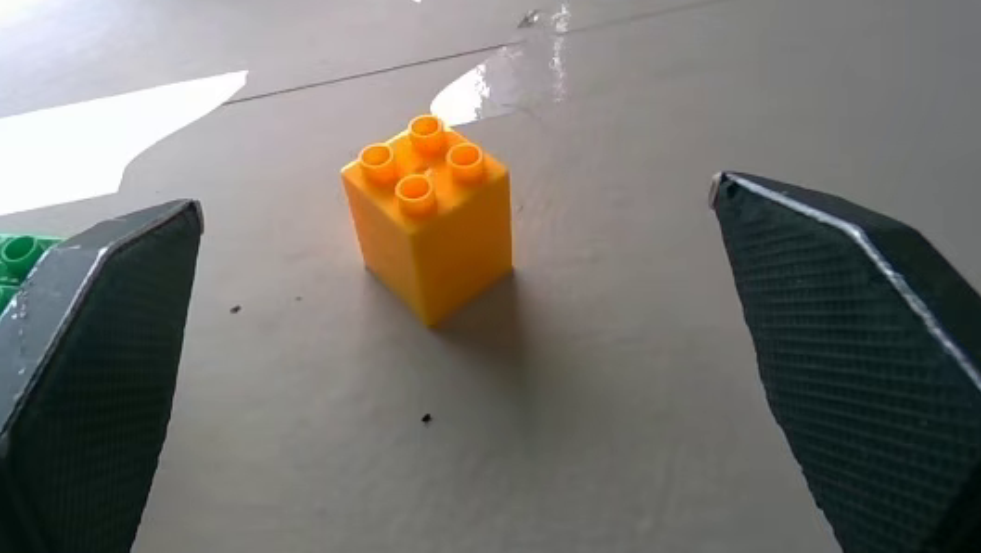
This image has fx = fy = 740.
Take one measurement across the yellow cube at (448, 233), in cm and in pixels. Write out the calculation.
Real size ≈ 4.8 cm
Endpoints: (384, 143), (486, 287)
Size in pixels = √((486 − 384)² + (287 − 143)²) = 176 px
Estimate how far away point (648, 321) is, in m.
0.184
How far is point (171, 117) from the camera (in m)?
0.293
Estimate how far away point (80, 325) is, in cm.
6.6
